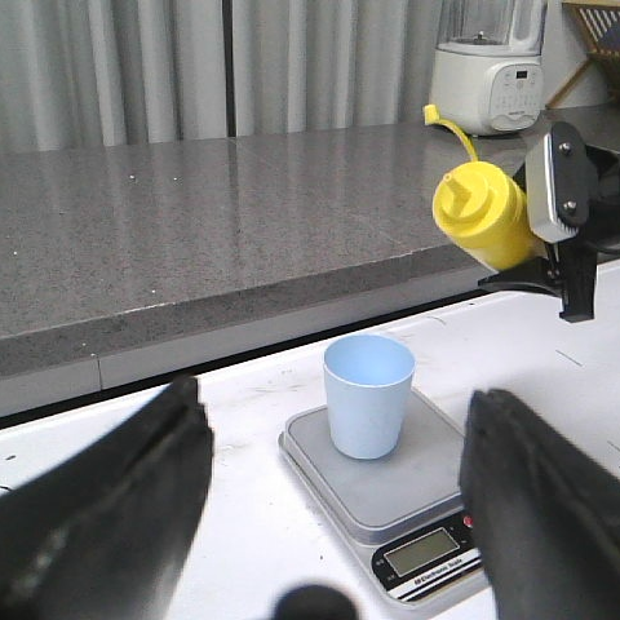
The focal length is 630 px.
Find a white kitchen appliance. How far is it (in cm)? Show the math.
Position in the image: (487, 80)
Edges: (434, 65), (540, 68)
Apparent span = √((540 - 434)² + (68 - 65)²) = 106 px
True span ≈ 21.8 cm
Depth = focal length · true span / apparent span = 630 · 21.8 / 106 = 129.6 cm
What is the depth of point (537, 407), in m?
0.659
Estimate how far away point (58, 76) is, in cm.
108.4
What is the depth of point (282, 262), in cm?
73.4
